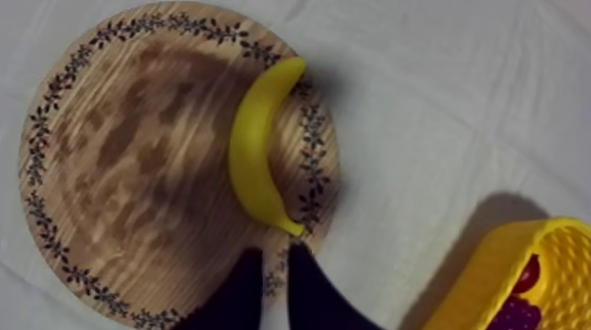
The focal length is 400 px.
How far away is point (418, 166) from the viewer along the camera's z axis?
363 mm

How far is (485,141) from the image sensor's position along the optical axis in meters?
0.371

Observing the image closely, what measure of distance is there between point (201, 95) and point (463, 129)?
0.829 ft

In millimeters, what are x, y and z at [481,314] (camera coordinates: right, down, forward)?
(142, 114, 265)

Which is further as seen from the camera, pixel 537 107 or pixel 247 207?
pixel 537 107

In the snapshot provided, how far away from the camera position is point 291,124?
1.123 feet

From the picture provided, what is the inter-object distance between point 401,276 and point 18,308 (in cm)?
39.4

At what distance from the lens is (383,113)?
0.361 m

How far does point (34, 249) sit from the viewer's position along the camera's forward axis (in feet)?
1.069

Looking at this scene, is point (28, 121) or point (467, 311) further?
point (28, 121)

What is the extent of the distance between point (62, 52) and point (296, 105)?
0.782 ft

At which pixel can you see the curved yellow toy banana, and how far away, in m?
(258,149), 0.315 m

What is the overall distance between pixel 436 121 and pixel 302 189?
0.482 ft

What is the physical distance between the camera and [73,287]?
1.053 ft

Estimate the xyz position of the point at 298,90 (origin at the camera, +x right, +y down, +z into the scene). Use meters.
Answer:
(0.002, -0.065, 0.341)

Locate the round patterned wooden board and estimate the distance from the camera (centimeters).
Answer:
(121, 159), 33.6 centimeters

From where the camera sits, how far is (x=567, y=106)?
1.256 feet

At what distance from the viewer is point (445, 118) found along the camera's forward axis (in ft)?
1.204
